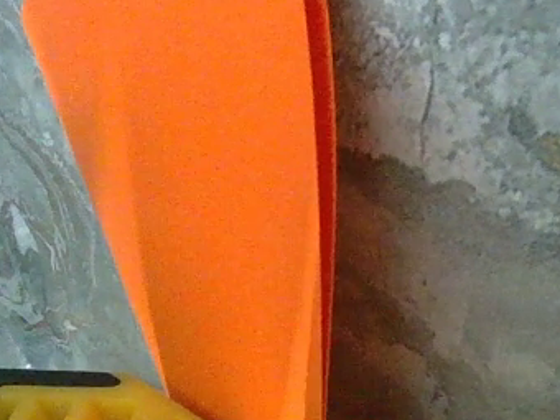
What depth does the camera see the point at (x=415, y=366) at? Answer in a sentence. The distance between the lens and the point at (x=415, y=366) is 9 cm.
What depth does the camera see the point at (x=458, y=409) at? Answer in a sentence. The distance between the lens and the point at (x=458, y=409) is 8 cm.
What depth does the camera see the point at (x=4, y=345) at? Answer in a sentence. The distance between the lens and the point at (x=4, y=345) is 29 cm.
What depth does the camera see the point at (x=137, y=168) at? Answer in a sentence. The distance between the lens and the point at (x=137, y=168) is 13 cm.
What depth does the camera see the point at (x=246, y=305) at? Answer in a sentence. The distance between the lens and the point at (x=246, y=305) is 11 cm.
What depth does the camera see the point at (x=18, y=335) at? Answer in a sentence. The distance between the lens and the point at (x=18, y=335) is 27 cm.
